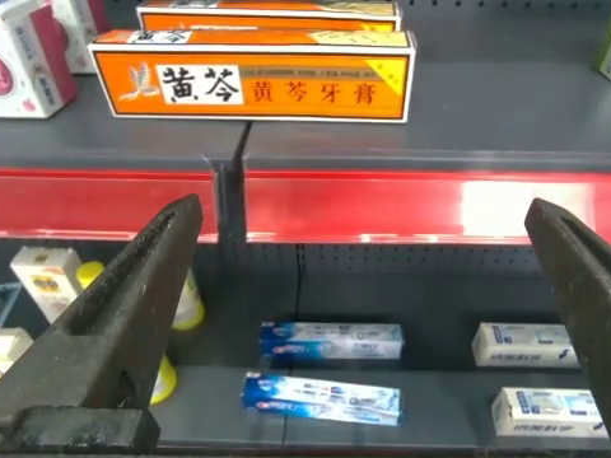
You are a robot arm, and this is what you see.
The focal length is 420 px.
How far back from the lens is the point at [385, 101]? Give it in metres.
Estimated at 0.249 metres.

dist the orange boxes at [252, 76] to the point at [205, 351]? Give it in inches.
My estimate is 18.1 inches.

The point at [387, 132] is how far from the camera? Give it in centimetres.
About 24.7 centimetres from the camera.

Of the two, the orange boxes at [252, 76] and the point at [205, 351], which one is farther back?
It would be the point at [205, 351].

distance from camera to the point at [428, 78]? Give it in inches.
Approximately 12.1 inches.

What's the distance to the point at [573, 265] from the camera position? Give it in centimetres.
About 9.7 centimetres.

